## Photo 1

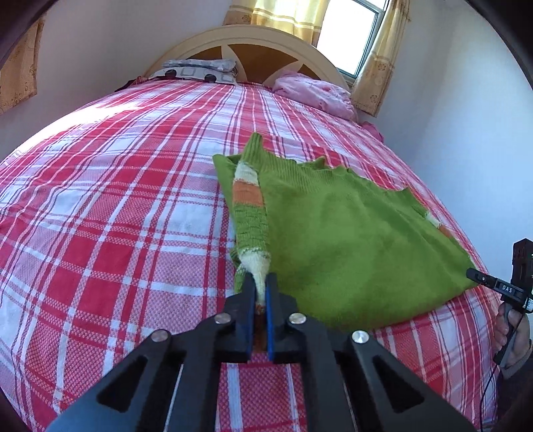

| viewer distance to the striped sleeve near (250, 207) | 17.5 cm |
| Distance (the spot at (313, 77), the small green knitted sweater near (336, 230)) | 167.1 cm |
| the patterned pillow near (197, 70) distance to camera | 99.0 cm |
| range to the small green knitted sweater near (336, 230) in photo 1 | 20.3 cm |
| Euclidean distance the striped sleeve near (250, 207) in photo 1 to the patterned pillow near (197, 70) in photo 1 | 135.1 cm |
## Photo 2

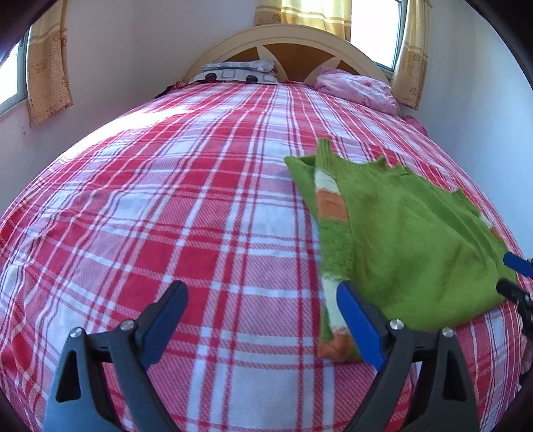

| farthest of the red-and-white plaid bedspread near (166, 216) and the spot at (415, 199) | the spot at (415, 199) |
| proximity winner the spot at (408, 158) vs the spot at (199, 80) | the spot at (408, 158) |
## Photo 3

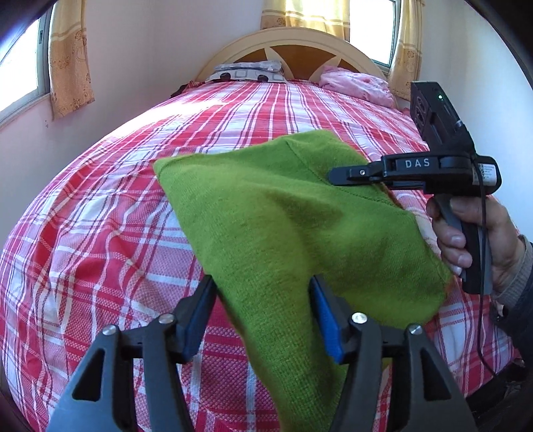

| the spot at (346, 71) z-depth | 117.9 cm |
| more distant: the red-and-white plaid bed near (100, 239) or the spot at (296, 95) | the spot at (296, 95) |
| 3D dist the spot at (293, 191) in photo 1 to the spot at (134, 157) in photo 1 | 23.2 cm |
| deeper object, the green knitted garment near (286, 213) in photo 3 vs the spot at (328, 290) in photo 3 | the green knitted garment near (286, 213) in photo 3 |
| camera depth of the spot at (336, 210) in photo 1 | 23.5 cm |
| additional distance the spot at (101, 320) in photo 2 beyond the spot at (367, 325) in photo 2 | 3.7 cm |
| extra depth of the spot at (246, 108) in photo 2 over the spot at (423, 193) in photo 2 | 27.8 cm |
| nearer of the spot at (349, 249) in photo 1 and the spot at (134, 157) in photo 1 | the spot at (349, 249) in photo 1 |
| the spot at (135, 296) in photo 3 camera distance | 13.6 cm |
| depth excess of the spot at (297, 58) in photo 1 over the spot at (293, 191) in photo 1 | 94.5 cm |
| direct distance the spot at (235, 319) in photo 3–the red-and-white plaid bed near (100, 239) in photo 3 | 18.9 cm |
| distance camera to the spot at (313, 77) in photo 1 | 128.5 cm |
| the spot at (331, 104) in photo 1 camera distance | 108.1 cm |
